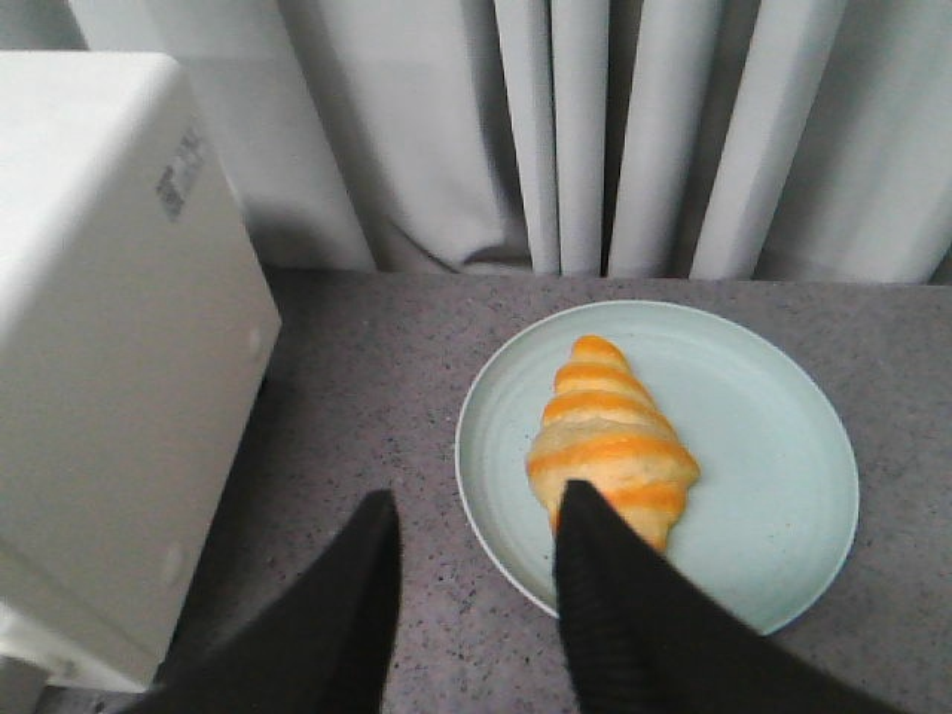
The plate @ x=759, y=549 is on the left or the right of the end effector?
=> right
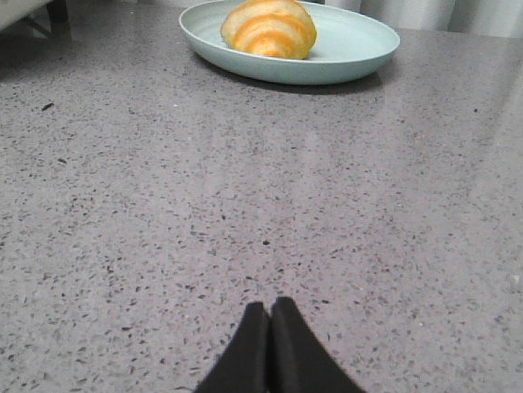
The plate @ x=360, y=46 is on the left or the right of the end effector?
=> right
